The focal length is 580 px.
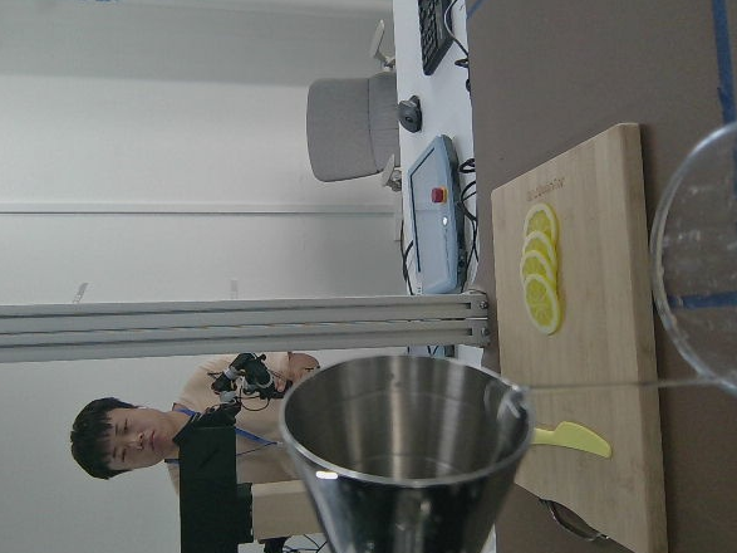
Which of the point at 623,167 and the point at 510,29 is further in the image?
the point at 510,29

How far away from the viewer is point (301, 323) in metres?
0.678

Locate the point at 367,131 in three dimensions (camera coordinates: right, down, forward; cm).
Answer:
(-0.5, -57.5, 232.2)

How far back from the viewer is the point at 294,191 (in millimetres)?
2711

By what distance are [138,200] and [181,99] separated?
1.664ft

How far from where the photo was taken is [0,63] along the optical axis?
255.0 cm

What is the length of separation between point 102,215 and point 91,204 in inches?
2.68

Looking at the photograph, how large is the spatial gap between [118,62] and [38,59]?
344 millimetres

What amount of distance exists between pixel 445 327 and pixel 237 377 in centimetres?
75.1

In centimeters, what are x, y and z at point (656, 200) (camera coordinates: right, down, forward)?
(21.6, -5.7, 44.3)

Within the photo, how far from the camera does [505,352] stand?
0.657 meters

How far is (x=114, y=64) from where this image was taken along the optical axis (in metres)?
2.636

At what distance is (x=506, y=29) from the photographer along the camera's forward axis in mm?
674

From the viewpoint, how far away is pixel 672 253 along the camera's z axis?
0.161m

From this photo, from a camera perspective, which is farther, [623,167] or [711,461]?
[623,167]

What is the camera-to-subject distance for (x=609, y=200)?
1.541 feet

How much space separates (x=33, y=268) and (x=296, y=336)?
2.241 metres

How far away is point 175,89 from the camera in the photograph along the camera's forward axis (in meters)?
2.670

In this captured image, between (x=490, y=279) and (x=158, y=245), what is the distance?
7.056 ft

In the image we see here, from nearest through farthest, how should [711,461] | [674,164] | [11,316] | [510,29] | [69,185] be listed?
[711,461] < [674,164] < [11,316] < [510,29] < [69,185]

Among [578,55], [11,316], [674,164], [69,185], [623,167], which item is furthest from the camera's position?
[69,185]

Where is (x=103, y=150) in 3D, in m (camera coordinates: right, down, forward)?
(-1.178, -0.561, 2.578)

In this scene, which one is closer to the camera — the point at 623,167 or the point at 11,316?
the point at 623,167
